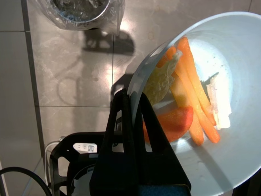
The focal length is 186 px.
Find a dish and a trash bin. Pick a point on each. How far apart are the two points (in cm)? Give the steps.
Dish: pixel (250, 113), depth ≈ 19.3 cm
Trash bin: pixel (79, 11), depth ≈ 57.8 cm
Gap across the image ≈ 39.3 cm
Depth gap = 57.8 − 19.3 = 38.5 cm
Total distance = √(gap across the image² + depth gap²) = √(39.3² + 38.5²) = 55.0 cm
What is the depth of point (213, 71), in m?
0.20
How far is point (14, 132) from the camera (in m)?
0.65
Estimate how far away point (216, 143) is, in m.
0.21
